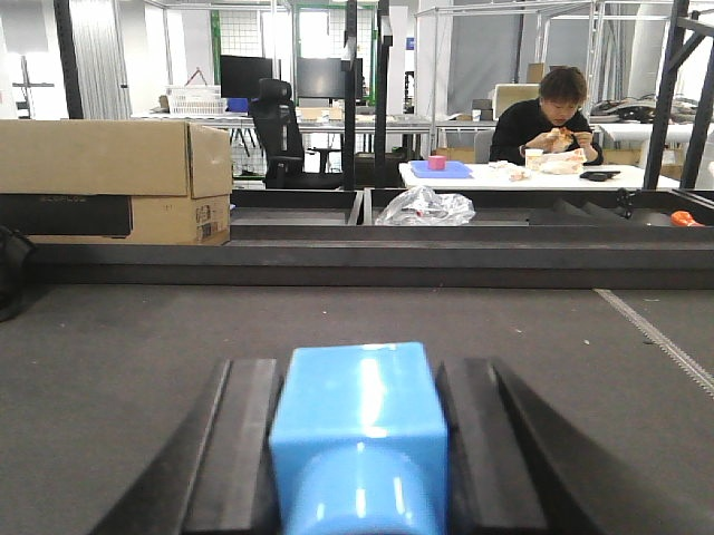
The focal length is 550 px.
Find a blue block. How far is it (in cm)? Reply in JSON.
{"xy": [360, 437], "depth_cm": 8.5}
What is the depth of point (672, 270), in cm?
95.0
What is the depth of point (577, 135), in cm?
224.3
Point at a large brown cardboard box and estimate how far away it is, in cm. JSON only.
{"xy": [170, 167], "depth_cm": 95.4}
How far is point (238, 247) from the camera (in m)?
0.962
